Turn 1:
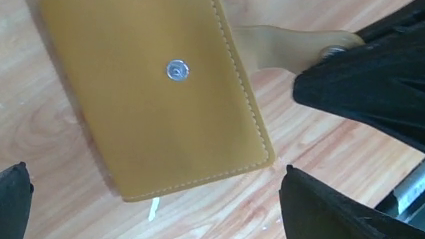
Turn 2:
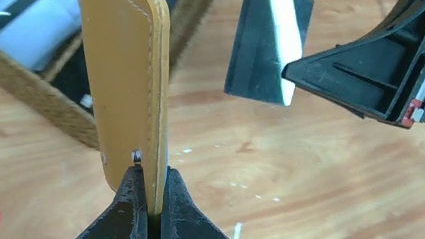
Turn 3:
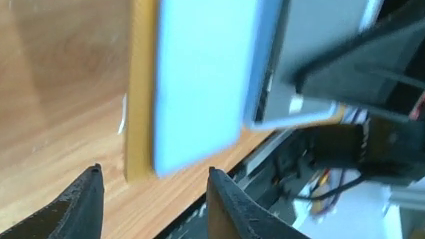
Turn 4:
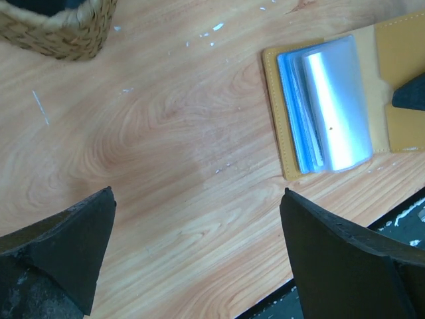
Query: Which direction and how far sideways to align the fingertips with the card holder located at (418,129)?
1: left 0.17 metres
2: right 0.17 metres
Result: 2
